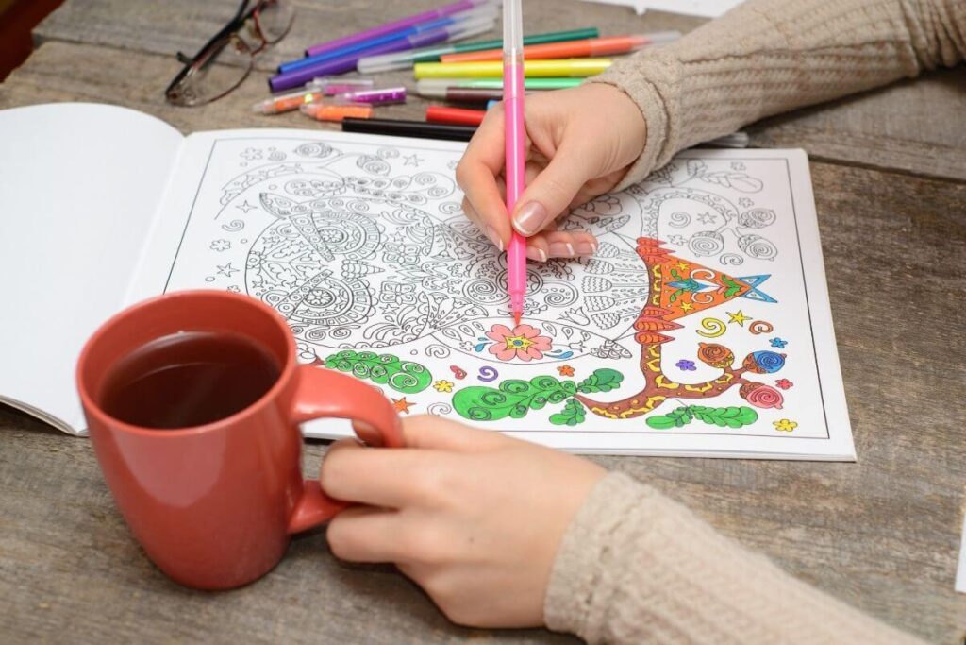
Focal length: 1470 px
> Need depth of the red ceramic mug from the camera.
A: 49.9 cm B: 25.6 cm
A
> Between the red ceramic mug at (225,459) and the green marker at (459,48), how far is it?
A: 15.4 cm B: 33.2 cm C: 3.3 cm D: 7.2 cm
B
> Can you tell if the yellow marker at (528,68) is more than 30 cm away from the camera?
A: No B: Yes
B
